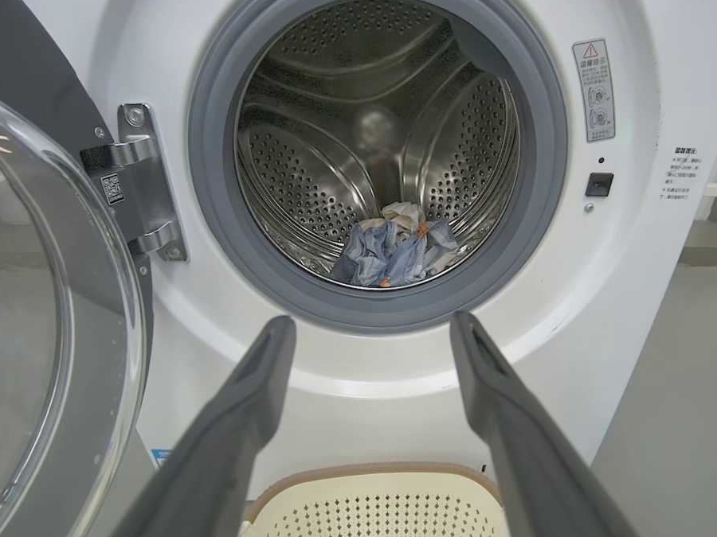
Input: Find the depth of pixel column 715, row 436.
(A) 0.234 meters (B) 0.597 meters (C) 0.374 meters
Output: (B)
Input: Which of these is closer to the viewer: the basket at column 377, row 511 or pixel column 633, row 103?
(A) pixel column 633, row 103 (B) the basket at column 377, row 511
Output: (A)
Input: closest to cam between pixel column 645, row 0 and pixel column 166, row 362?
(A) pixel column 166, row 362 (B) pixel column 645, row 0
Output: (B)
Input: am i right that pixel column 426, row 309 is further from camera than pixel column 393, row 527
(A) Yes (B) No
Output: (B)
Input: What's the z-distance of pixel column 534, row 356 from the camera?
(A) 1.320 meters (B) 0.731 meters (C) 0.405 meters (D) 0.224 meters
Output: (C)
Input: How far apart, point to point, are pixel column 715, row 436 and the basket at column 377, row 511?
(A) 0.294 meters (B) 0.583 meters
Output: (B)
